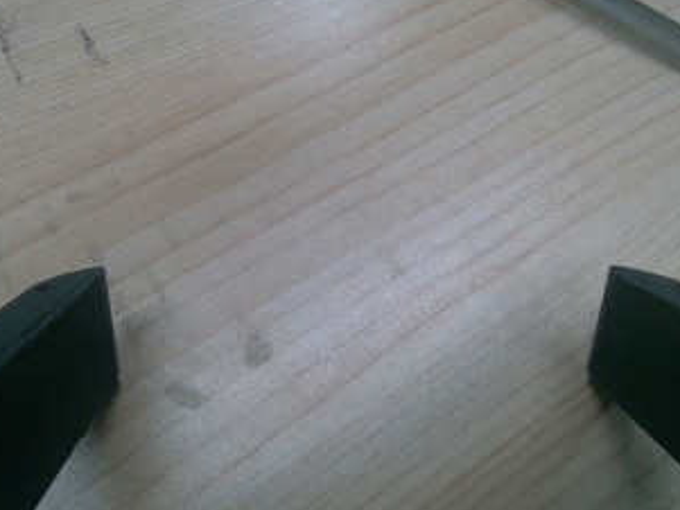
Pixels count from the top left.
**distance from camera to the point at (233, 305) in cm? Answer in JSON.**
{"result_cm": 10.5}

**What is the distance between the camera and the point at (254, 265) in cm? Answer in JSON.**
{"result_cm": 10.9}

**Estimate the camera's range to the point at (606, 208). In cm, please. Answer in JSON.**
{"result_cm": 12.2}

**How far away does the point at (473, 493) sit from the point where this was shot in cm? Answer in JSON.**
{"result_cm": 9.2}

